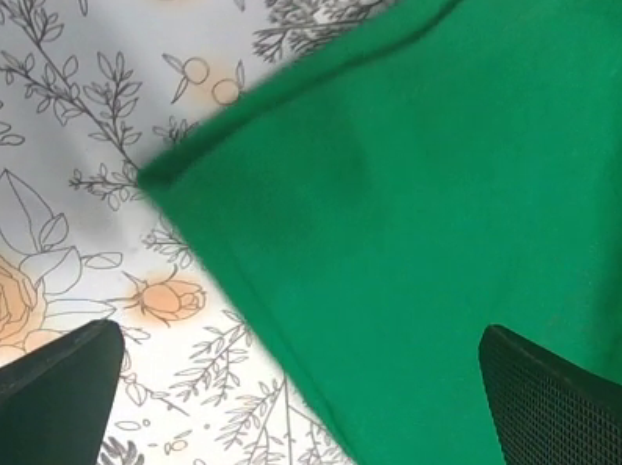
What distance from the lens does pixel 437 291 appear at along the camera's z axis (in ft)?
0.696

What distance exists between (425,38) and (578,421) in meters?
0.099

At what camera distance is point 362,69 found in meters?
0.155

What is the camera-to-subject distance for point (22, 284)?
0.166 meters

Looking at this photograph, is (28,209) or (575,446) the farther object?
(28,209)

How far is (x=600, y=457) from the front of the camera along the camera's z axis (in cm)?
8.8

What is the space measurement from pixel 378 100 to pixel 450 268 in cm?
7.1

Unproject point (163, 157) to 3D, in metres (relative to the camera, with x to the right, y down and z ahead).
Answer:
(-0.037, -0.019, 0.156)

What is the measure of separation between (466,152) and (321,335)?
0.077m

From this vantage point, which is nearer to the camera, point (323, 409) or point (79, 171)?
point (79, 171)

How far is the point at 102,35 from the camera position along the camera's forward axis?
13.5 centimetres

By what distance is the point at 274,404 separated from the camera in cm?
22.6

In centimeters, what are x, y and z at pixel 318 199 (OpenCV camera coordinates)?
(0.2, -0.9, 17.5)

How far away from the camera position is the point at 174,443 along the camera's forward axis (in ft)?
0.736

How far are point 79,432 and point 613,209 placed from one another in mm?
181

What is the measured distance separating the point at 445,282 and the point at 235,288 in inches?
2.86

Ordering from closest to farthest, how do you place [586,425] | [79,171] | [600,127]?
[586,425], [79,171], [600,127]

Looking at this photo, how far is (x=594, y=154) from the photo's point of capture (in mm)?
193

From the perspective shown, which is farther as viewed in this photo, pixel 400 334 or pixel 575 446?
pixel 400 334

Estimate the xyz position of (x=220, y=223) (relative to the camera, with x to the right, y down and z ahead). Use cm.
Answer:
(-2.5, -0.2, 17.1)

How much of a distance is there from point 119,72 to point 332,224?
7.3 cm

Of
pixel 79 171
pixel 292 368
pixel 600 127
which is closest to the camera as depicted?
pixel 79 171

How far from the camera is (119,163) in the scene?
0.503 ft
